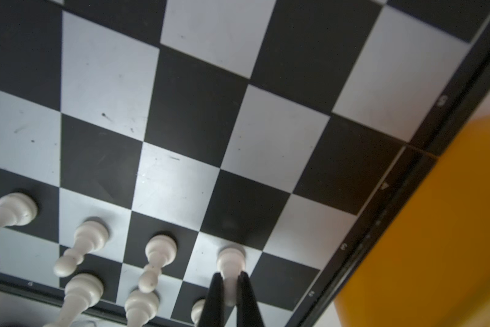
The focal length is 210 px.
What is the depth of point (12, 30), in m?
0.077
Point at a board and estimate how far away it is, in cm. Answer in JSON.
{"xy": [196, 104], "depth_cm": 8.4}
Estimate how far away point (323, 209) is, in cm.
10.0
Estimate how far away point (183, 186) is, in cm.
9.7
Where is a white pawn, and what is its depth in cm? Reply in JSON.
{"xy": [230, 262], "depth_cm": 10.3}
